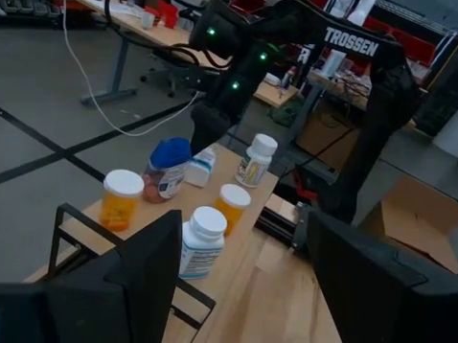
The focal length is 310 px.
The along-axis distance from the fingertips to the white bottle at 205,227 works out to 8 inches.
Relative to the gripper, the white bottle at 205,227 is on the left.
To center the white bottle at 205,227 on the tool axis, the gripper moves 1 inch left and 4 inches down.
